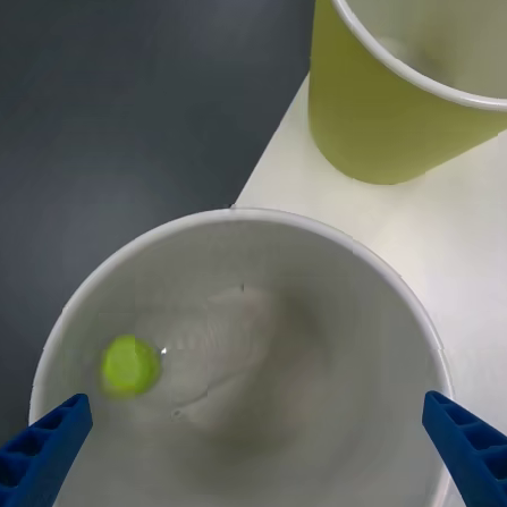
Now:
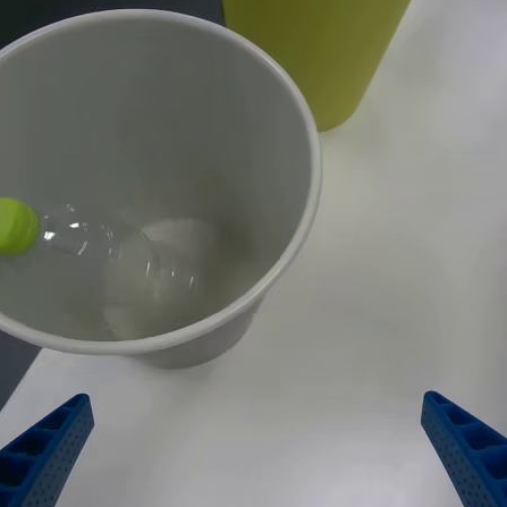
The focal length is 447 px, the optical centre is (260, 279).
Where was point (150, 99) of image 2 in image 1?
[243, 257]
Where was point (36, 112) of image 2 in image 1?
[124, 298]
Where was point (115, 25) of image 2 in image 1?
[219, 225]
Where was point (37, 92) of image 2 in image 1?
[127, 286]
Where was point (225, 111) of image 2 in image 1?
[328, 279]
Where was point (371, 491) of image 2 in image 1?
out of view
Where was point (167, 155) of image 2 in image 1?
[247, 274]
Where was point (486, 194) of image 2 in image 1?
out of view
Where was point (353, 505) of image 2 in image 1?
out of view
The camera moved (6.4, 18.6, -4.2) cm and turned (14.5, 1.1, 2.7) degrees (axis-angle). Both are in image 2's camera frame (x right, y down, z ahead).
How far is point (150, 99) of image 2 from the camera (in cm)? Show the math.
Match in image 1: (243, 257)
Lens distortion: small
Without the rotation = (243, 257) rotated by (-14.5, -1.1, -2.7) degrees = (236, 372)
Shift in y = 372 - 99 = 273 px
Pixels from centre = 372 - 279 = 93 px
Depth = (focal length * move down - pixels from centre * move ahead) / shift = (447 * 18.6 - 93 * (-4.2)) / 273 = (8314.2 - (-390.6)) / 273 = 8704.8 / 273 = 31.9 cm
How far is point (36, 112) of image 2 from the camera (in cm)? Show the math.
Match in image 1: (124, 298)
Lens distortion: small
Without the rotation = (124, 298) rotated by (-14.5, -1.1, -2.7) degrees = (112, 423)
Shift in y = 423 - 112 = 311 px
Pixels from centre = 423 - 279 = 144 px
Depth = (focal length * move down - pixels from centre * move ahead) / shift = (447 * 18.6 - 144 * (-4.2)) / 311 = (8314.2 - (-604.8)) / 311 = 8919 / 311 = 28.7 cm
